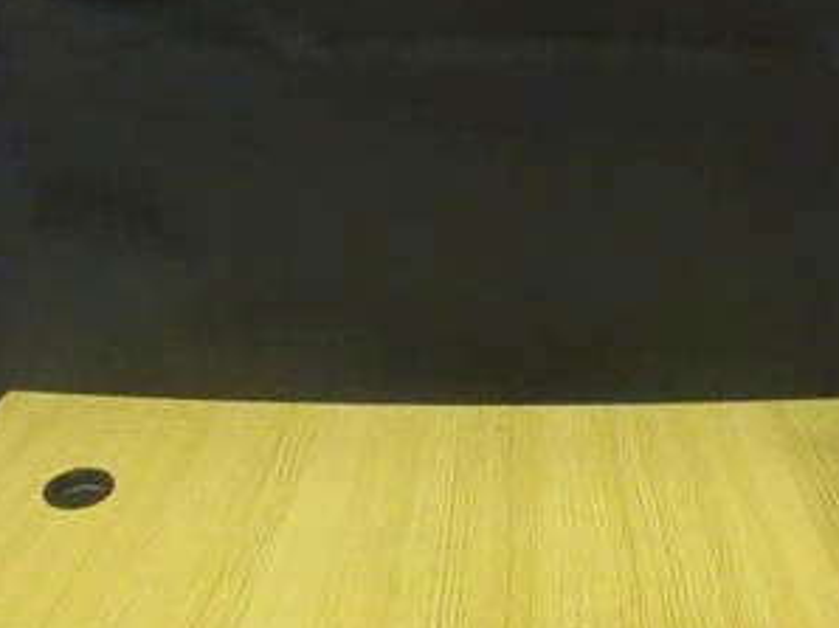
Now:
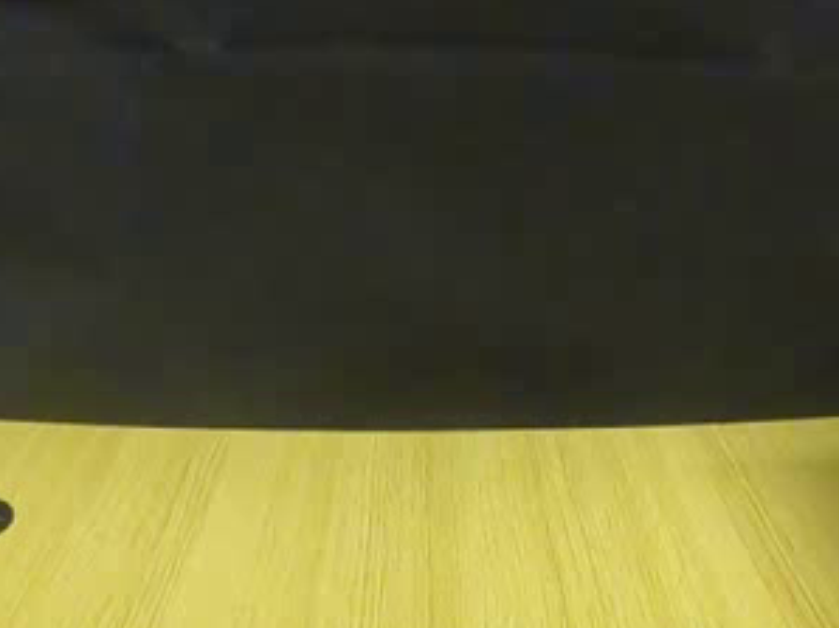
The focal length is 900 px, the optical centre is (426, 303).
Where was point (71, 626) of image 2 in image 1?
[165, 593]
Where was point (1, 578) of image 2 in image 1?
[100, 546]
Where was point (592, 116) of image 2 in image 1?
[664, 106]
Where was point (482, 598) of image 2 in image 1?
[559, 564]
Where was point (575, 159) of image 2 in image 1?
[649, 146]
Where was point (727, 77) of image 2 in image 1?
[792, 68]
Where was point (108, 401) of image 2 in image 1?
[205, 378]
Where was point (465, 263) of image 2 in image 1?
[546, 246]
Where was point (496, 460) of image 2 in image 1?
[575, 435]
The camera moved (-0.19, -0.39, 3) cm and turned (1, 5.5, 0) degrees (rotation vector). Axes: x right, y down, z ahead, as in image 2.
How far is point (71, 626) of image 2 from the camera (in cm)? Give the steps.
In image 1: (165, 593)
Lens distortion: too large to triangulate
Depth by eye ~ 43.6 cm
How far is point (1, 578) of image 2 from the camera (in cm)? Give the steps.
In image 1: (100, 546)
Lens distortion: too large to triangulate
Depth by eye ~ 46.7 cm
